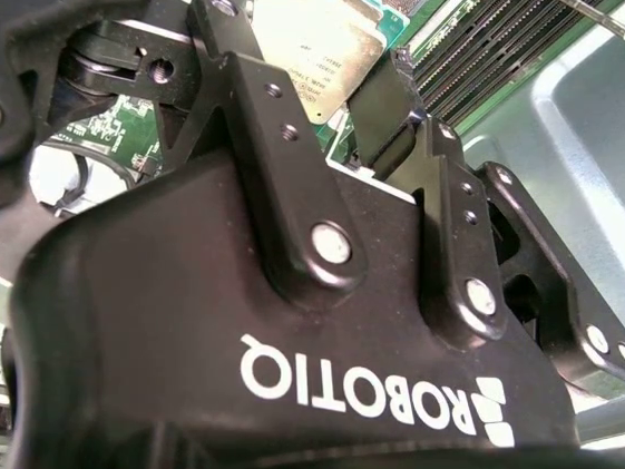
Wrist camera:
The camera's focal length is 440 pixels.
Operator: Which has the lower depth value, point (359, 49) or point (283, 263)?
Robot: point (283, 263)
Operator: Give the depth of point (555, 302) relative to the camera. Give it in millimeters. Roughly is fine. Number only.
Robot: 108
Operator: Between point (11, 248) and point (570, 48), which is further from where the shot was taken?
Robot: point (570, 48)
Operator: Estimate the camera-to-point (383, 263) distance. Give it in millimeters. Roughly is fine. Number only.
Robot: 88
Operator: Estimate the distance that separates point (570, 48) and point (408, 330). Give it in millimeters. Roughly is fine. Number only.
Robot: 175
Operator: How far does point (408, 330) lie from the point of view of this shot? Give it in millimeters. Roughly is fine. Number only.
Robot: 80
